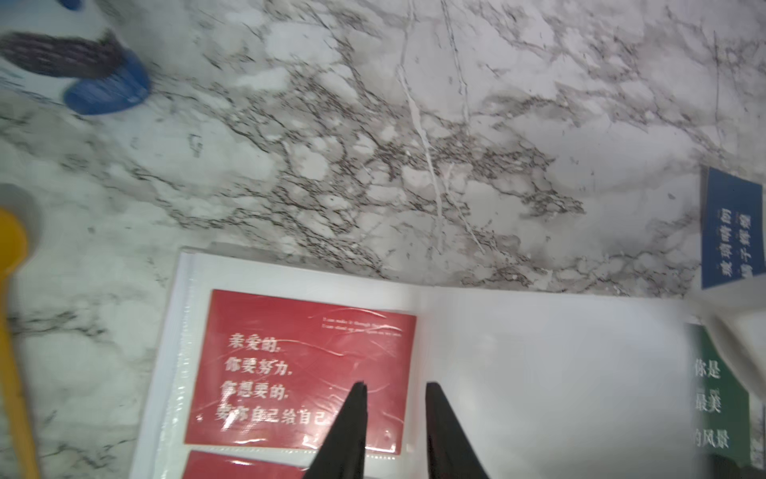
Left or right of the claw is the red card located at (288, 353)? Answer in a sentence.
Pretty sure it's left.
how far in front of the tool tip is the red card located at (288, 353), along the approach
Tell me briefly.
6.9 centimetres from the fingertips.
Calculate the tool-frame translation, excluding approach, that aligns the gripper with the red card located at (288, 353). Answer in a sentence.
Go 7.0 centimetres left and 5.6 centimetres down.
